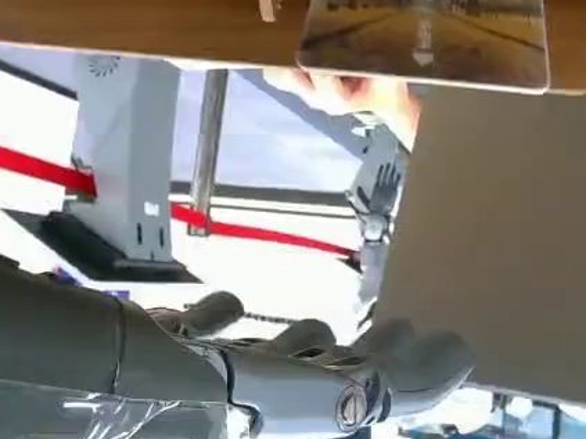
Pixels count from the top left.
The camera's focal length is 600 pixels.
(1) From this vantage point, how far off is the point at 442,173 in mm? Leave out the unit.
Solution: 285
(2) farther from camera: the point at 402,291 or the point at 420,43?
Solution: point at 402,291
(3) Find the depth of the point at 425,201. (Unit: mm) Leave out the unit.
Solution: 281
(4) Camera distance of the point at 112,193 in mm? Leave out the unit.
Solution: 1409
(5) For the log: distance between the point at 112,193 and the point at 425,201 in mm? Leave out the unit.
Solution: 1228
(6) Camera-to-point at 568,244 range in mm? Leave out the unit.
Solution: 247
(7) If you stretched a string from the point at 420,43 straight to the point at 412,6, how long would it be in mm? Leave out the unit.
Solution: 13
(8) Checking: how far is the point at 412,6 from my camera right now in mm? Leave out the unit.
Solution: 141
